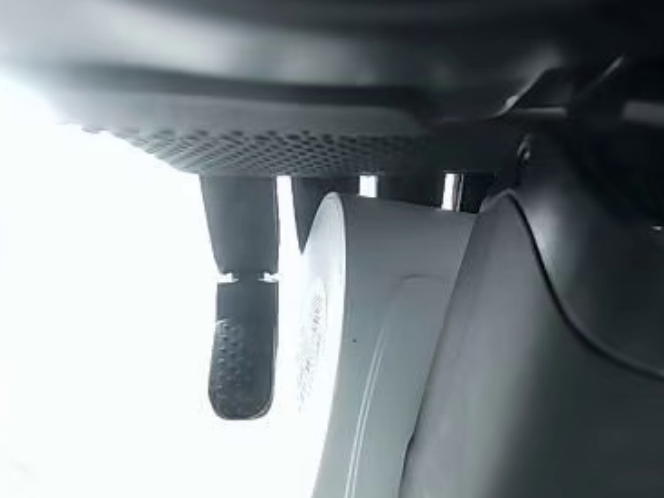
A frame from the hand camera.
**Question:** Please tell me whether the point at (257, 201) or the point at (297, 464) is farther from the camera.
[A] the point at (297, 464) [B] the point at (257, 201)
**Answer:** [B]

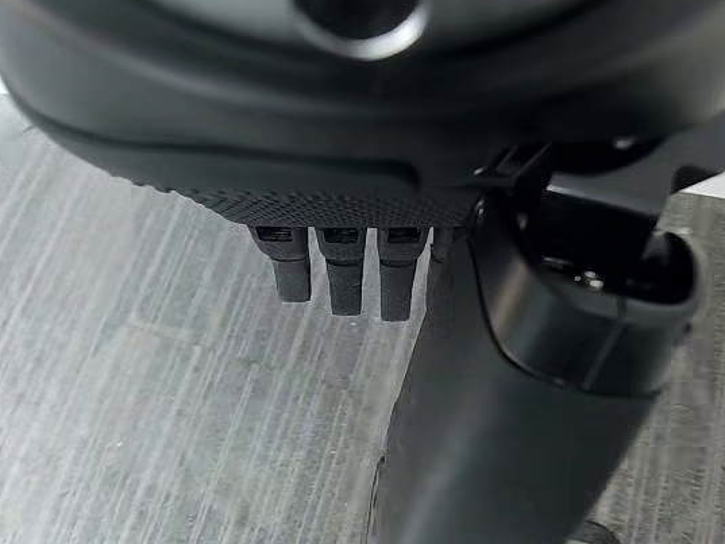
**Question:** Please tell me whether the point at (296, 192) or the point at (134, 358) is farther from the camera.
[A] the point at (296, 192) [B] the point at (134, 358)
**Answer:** [B]

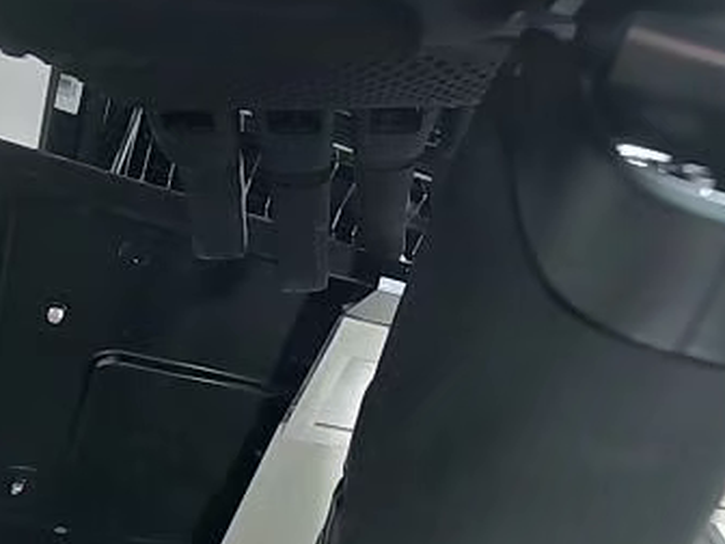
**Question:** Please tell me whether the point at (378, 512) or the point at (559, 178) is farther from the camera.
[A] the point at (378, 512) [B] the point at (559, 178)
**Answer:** [A]

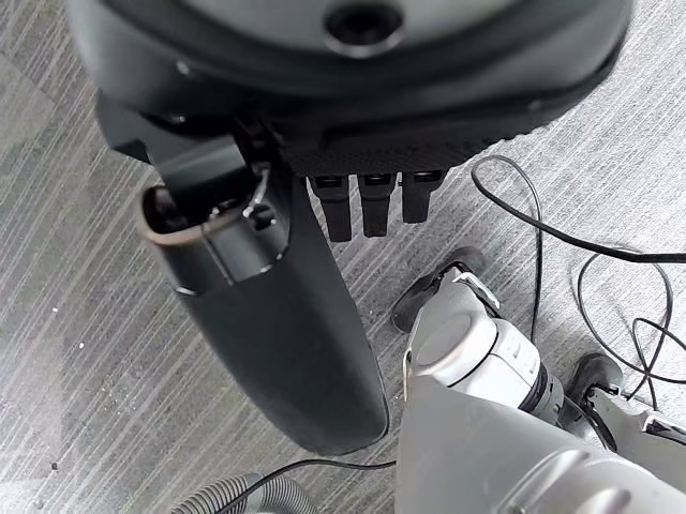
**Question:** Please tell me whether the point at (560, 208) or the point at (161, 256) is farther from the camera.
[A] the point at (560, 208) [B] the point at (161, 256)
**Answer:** [A]

